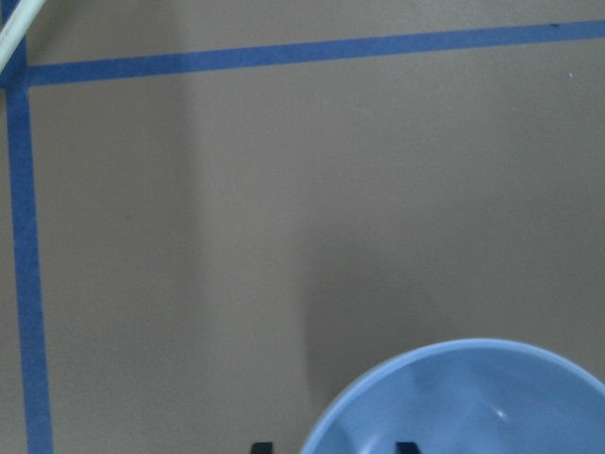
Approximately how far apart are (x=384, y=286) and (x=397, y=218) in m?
0.032

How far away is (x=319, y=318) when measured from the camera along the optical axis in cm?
19.7

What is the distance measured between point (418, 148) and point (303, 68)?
0.067 metres

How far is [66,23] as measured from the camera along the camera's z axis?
0.204m

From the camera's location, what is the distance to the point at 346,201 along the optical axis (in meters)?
0.206

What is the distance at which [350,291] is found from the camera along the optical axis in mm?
200

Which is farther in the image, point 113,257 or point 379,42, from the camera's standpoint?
point 379,42

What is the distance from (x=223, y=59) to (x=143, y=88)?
0.131ft

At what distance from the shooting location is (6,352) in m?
0.183

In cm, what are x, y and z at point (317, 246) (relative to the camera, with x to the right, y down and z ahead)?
(0.7, 0.8, 20.2)

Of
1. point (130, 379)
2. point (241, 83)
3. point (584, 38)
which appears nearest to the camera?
point (130, 379)

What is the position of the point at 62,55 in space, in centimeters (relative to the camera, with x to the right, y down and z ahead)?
(-11.0, -8.0, 20.2)

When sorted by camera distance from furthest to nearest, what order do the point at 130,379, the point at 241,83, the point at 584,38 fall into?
the point at 584,38 → the point at 241,83 → the point at 130,379

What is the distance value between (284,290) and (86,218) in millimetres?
93

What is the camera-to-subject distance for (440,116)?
21.6 centimetres

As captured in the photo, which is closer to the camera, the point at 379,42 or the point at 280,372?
the point at 280,372

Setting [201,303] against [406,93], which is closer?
[201,303]

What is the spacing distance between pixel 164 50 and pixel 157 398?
0.158m

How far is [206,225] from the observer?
0.650 feet

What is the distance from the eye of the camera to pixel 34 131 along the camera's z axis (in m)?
0.196

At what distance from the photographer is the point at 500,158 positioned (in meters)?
0.216

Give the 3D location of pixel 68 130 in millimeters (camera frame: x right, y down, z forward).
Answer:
(-105, -44, 197)

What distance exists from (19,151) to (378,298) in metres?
0.174
